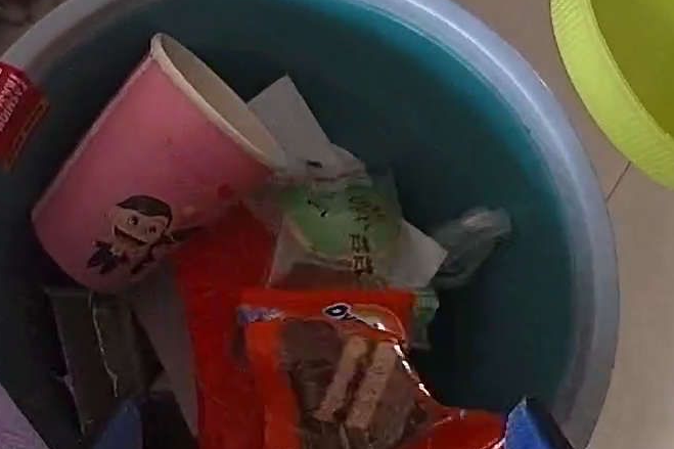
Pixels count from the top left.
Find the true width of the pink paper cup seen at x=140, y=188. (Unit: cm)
Approx. 5.4 cm
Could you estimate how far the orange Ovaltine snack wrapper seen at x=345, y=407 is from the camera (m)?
Approx. 0.181 m
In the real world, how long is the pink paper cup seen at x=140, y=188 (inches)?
Approx. 3.9 in
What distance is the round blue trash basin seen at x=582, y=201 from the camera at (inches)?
Approx. 8.4 in
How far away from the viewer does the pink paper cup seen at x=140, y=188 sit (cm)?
Approx. 21.1 cm
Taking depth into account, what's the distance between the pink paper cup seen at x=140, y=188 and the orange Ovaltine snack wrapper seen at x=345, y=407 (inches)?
Approx. 4.0 in
